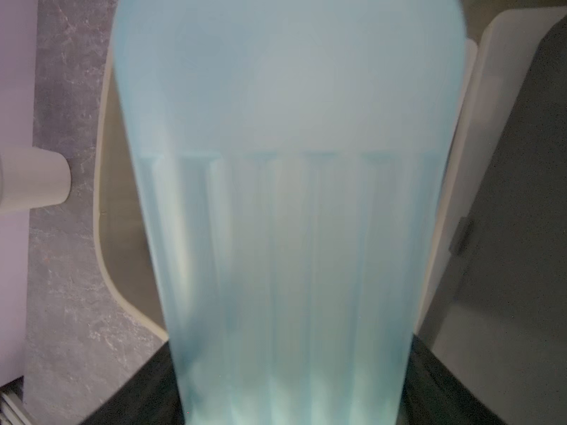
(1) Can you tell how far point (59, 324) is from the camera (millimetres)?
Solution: It's roughly 360 millimetres from the lens.
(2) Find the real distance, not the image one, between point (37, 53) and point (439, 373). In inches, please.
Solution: Somewhere around 20.3 inches.
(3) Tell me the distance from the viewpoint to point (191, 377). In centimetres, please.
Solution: 6.6 centimetres, roughly.
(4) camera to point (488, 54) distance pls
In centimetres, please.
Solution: 12.8 centimetres, roughly.
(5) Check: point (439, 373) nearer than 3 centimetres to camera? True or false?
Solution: false
